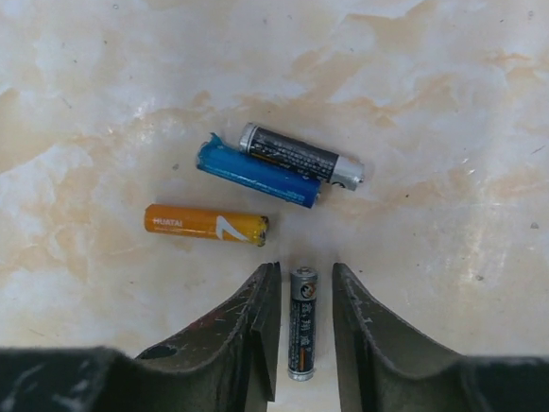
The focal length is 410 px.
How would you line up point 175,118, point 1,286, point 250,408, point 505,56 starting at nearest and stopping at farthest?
point 250,408, point 505,56, point 175,118, point 1,286

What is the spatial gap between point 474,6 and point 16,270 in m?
0.19

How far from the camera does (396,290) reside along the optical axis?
0.15 m

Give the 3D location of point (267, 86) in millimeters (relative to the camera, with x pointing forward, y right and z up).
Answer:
(141, -2, 41)

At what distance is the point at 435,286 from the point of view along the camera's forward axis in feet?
0.47

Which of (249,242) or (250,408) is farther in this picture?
(249,242)

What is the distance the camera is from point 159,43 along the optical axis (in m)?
0.14

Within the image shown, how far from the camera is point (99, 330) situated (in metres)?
0.17

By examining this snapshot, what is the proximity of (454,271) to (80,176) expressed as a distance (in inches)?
5.60

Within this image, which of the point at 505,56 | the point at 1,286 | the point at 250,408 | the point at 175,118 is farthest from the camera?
the point at 1,286

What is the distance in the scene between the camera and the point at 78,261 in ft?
0.54

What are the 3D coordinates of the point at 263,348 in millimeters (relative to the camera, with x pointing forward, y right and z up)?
(102, -3, -36)

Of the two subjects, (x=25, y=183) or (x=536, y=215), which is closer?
(x=536, y=215)

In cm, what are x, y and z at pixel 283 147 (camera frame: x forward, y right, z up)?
(13.7, 0.3, 1.9)

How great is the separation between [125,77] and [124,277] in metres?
0.07

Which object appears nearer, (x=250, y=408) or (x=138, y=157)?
(x=250, y=408)

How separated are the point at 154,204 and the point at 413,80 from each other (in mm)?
101

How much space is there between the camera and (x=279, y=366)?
16.0 centimetres

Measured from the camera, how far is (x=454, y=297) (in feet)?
0.47

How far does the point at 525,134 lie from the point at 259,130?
90 mm

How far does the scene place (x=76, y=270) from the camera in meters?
0.17

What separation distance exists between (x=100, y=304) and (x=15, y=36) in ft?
0.34

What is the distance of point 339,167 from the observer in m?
0.14
